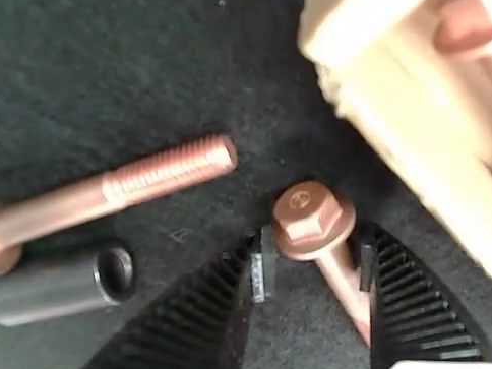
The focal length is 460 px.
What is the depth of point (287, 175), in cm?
12.4
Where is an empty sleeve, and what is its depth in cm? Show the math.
Location: (66, 286)
Endpoints: (57, 256), (70, 314)
Span in the image = √((70 - 57)² + (314 - 256)²) = 59 px
Actual span ≈ 1.8 cm
Depth = focal length · actual span / span in the image = 460 · 1.8 / 59 = 14.0 cm
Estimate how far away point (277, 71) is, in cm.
11.2
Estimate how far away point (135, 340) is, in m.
0.09
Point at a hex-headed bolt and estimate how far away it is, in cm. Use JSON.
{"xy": [313, 222], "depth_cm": 11.3}
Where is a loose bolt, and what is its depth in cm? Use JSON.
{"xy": [147, 186], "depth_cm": 11.7}
